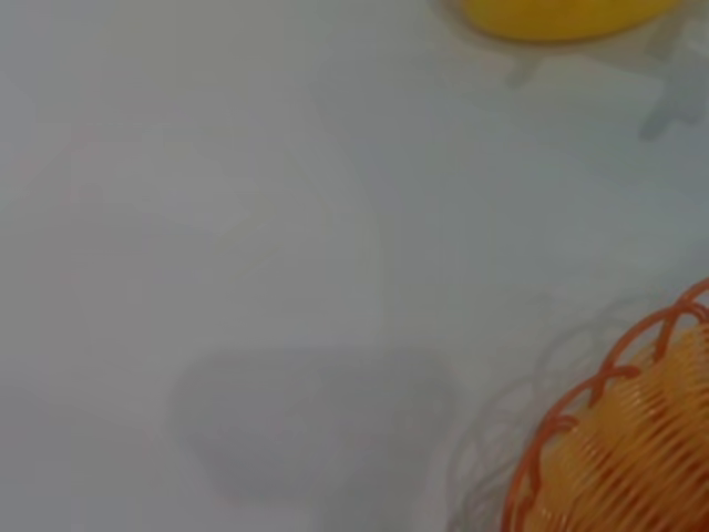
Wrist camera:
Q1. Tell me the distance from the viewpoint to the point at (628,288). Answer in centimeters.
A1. The depth is 28.2 centimeters.

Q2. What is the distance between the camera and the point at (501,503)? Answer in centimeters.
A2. The depth is 23.5 centimeters.

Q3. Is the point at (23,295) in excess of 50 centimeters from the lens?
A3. nope

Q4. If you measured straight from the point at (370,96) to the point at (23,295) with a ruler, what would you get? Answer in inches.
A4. Just about 7.6 inches.

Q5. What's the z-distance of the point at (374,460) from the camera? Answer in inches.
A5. About 9.7 inches.

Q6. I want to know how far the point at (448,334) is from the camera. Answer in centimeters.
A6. 27.4 centimeters or so.

